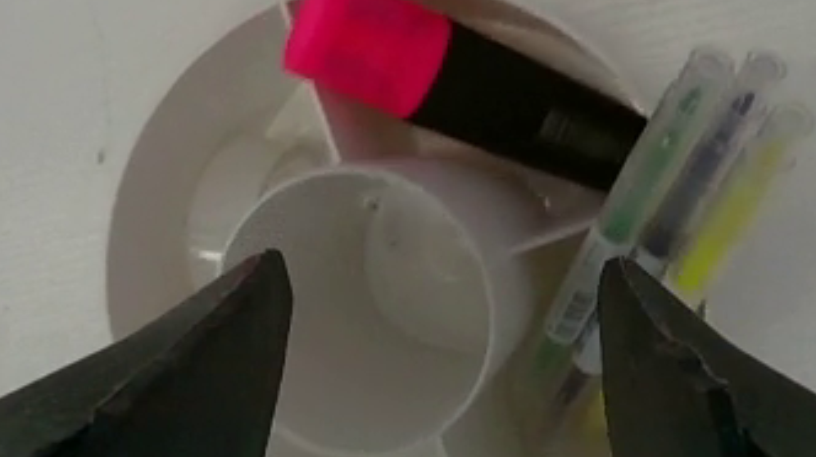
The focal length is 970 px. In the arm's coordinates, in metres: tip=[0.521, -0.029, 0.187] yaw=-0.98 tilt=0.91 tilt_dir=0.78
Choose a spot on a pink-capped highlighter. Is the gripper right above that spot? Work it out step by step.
Pink-capped highlighter: pixel (482, 94)
Where the gripper would land: (516, 250)
Error right in the image ≈ -0.014 m
Error up in the image ≈ 0.035 m
Image right, in the arm's axes = (cos(yaw), sin(yaw)) = (cos(-0.98), sin(-0.98)) = (0.557, -0.830)
Image up, in the arm's axes = (-sin(yaw), cos(yaw)) = (0.830, 0.557)
Move = error right · image right + error up · image up = -0.014 · (0.557, -0.830) + 0.035 · (0.830, 0.557) = (0.021, 0.031) m
Target = tip + move = (0.521, -0.029) + (0.021, 0.031) = (0.542, 0.002) m
Length of the move = √(0.021² + 0.031²) = 0.037 m
Lined up (within 0.02 m)? 0.037 ≥ 0.02, so no
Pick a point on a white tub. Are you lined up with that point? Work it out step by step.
White tub: pixel (160, 195)
Where the gripper would land: (516, 250)
Error right in the image ≈ -0.097 m
Error up in the image ≈ 0.010 m
Image right, in the arm's axes = (cos(yaw), sin(yaw)) = (cos(-0.98), sin(-0.98)) = (0.557, -0.830)
Image up, in the arm's axes = (-sin(yaw), cos(yaw)) = (0.830, 0.557)
Move = error right · image right + error up · image up = -0.097 · (0.557, -0.830) + 0.010 · (0.830, 0.557) = (-0.046, 0.086) m
Target = tip + move = (0.521, -0.029) + (-0.046, 0.086) = (0.475, 0.057) m
Length of the move = √((-0.046)² + 0.086²) = 0.098 m
Lined up (within 0.02 m)? 0.098 ≥ 0.02, so no
